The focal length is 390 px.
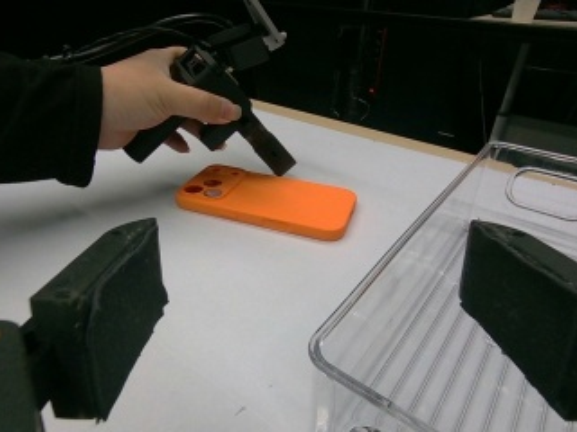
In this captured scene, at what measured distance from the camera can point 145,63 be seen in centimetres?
30.3

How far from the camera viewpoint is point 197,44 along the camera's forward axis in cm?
30.9

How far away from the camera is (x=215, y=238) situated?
305mm

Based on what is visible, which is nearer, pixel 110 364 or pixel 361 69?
pixel 110 364

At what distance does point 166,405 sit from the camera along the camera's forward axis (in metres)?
0.183

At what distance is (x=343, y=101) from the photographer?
6.566 feet

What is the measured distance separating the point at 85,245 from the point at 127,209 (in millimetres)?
56

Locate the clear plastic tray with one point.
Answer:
(422, 323)

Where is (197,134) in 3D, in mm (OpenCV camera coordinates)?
(-84, -76, 358)

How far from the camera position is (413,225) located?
0.610 ft

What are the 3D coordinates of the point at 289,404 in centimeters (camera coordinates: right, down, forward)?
(0.0, 9.0, 18.7)

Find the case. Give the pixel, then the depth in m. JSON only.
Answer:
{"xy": [273, 204], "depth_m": 0.331}

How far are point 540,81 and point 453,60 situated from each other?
1.249 feet

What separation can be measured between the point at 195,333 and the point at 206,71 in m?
0.197

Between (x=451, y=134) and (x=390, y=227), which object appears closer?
(x=390, y=227)

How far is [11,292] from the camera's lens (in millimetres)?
244

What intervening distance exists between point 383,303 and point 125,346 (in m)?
0.130

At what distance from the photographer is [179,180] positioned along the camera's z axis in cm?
38.7

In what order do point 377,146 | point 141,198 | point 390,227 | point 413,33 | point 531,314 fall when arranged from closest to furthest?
point 531,314 → point 390,227 → point 141,198 → point 377,146 → point 413,33
